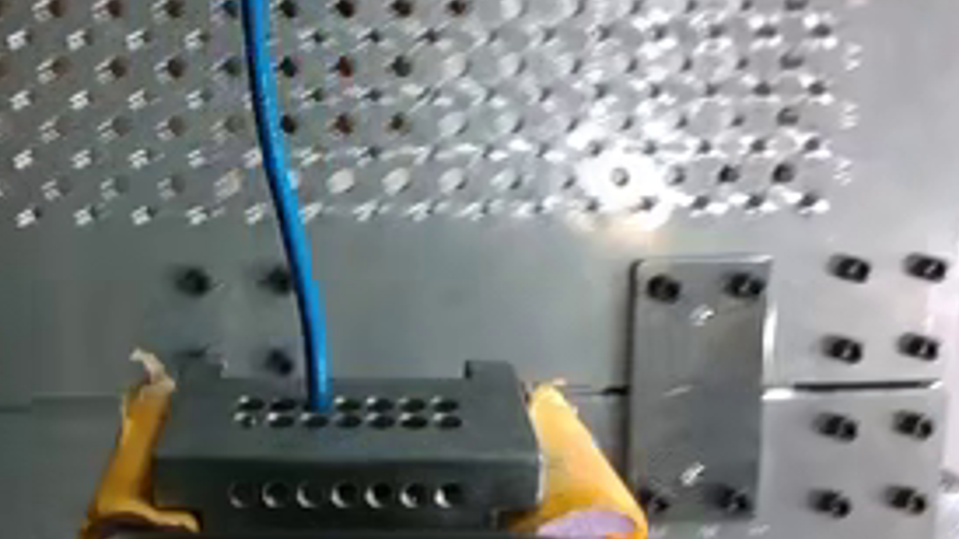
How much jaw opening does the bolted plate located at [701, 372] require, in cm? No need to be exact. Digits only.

5

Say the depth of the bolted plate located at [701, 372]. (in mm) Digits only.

390

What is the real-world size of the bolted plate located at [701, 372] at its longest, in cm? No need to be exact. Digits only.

10

